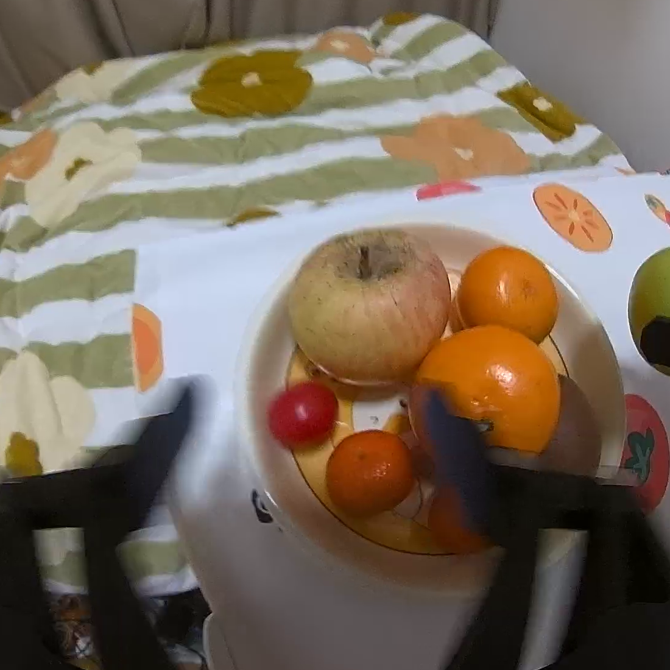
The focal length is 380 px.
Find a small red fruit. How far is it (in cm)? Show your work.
Position in the image: (302, 415)
Opposite edges: (268, 422), (337, 406)
Apparent size = sqrt((337 - 268)^2 + (422 - 406)^2) = 71 px
Physical size: about 3.0 cm
Depth = focal length * physical size / apparent size = 380 * 3.0 / 71 = 16.1 cm
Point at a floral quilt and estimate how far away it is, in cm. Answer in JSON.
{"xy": [8, 225], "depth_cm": 51.3}
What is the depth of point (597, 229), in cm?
26.0
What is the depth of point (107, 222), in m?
0.52
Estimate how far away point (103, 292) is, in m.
0.45
